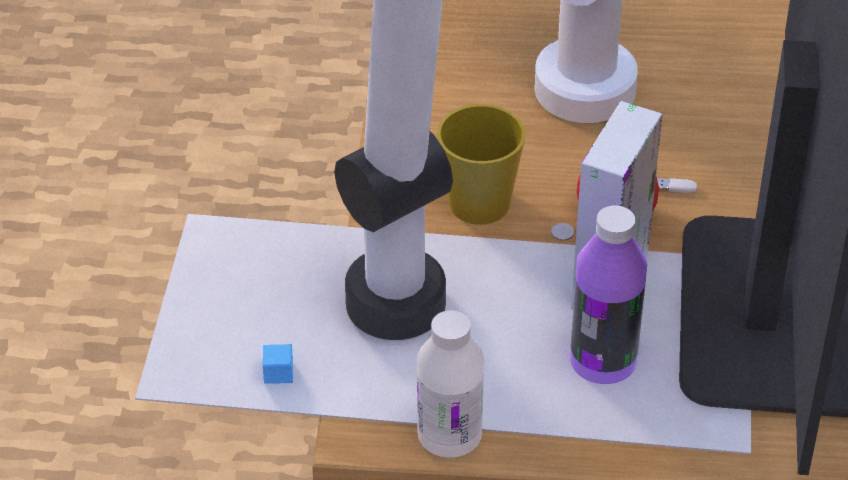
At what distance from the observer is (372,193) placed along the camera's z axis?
5.275ft

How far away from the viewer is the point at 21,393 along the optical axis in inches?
98.67

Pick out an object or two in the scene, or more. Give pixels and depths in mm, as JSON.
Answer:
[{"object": "bottle", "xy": [608, 300], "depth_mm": 1621}]

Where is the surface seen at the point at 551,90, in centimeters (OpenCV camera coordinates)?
(12.0, -14.0, 191.1)

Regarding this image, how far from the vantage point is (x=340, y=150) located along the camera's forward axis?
2818mm

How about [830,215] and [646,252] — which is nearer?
[830,215]

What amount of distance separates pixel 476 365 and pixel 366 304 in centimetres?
16.3

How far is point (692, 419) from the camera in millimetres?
1665

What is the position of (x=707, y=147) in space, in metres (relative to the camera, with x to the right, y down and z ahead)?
(0.265, -0.086, 1.901)

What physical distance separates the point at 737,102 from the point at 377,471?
1.831ft

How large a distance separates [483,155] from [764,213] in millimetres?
314

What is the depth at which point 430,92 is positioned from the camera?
155.4 cm

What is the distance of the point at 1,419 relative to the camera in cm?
247.7

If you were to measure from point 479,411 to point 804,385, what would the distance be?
10.58 inches

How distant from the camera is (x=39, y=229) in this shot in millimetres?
2710

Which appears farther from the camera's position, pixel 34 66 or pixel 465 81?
pixel 34 66

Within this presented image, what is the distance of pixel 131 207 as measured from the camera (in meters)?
2.739

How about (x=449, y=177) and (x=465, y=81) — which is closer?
(x=449, y=177)
